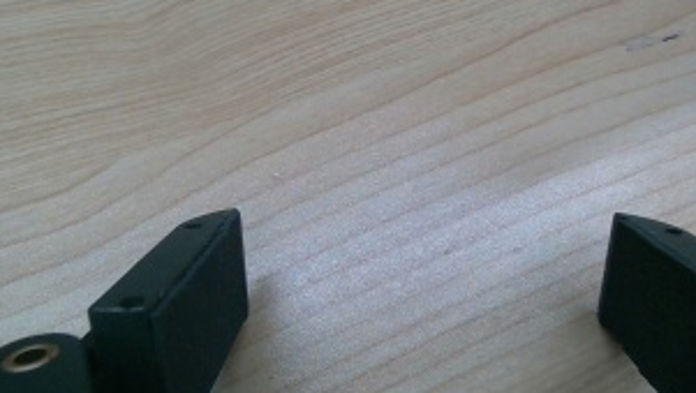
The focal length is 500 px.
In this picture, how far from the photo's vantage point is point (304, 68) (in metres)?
0.140

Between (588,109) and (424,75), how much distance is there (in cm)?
4.4

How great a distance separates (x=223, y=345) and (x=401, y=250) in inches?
1.81

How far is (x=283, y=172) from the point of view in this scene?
12.3 cm

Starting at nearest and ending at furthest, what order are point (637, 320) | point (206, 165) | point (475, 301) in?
point (637, 320)
point (475, 301)
point (206, 165)

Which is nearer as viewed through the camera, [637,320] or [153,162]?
[637,320]

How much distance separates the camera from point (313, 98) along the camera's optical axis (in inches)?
5.28

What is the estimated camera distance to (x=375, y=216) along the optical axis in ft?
0.379

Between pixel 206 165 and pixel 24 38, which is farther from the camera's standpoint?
pixel 24 38

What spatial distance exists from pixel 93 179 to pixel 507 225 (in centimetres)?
9.9

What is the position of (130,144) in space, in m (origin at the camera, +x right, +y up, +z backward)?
(-0.054, 0.013, -0.129)

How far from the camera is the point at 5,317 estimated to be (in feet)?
0.354

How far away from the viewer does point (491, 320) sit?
102 mm

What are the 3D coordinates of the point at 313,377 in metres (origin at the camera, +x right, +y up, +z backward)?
(-0.007, -0.036, -0.098)

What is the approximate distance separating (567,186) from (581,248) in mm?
16

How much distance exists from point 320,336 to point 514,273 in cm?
4.4

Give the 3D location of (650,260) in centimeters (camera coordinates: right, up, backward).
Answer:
(4.9, -1.0, -7.7)

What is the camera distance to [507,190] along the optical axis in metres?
0.117

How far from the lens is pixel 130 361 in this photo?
0.202ft

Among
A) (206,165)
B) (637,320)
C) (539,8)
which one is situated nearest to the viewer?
(637,320)

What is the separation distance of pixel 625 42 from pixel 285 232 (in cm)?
11.0

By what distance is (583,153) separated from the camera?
0.399 feet

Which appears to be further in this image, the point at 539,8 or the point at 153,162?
the point at 539,8
